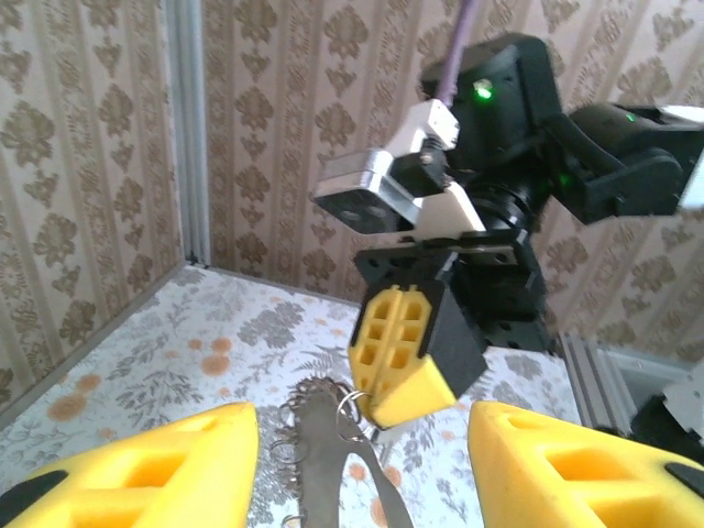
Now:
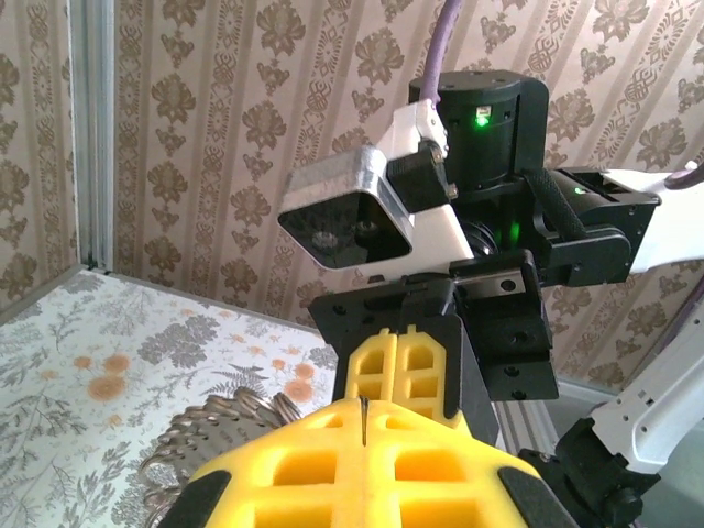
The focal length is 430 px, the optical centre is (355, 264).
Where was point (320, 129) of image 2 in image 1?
[387, 124]
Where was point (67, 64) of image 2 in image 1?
[166, 89]
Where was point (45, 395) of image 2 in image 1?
[170, 371]
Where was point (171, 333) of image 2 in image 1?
[263, 318]
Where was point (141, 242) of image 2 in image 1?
[232, 238]
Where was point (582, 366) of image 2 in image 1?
[668, 345]
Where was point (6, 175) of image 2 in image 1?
[127, 190]
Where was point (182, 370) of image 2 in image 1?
[275, 350]
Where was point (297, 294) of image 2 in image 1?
hidden
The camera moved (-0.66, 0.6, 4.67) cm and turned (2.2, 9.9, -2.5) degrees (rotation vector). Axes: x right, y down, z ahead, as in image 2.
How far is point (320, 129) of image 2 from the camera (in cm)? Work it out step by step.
Match in image 1: (387, 124)
Lens distortion: small
Corrected for the turn = (387, 124) rotated by (-2.2, -9.9, 2.5) degrees = (318, 142)
Shift in y = 142 − 129 = 13 px
Pixels from centre = 142 − 264 = -122 px
Depth = (focal length × move down − pixels from centre × move ahead) ÷ shift = (430 × 0.6 − (-122) × 4.67) ÷ 13 = (258 − (-569.74)) ÷ 13 = 827.74 ÷ 13 = 63.7 cm
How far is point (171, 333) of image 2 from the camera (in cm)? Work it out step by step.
Match in image 1: (263, 318)
Lens distortion: small
Corrected for the turn = (263, 318) rotated by (-2.2, -9.9, 2.5) degrees = (178, 332)
Shift in x = 178 − 171 = 7 px, too small to triangulate
Depth by eye ≈ 62.6 cm
